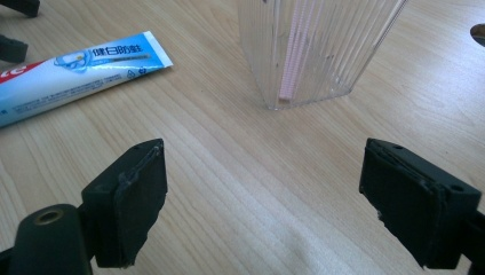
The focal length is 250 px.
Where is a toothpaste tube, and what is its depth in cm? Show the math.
Location: (50, 83)
Edge pixels: (71, 52), (86, 96)
Size in pixels = √((86 − 71)² + (96 − 52)²) = 46 px
True size ≈ 4.0 cm
Distance from the camera = focal length × true size / size in pixels = 250 × 4.0 / 46 = 21.7 cm
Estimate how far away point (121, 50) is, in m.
0.232
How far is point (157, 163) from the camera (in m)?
0.081
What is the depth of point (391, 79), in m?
0.229
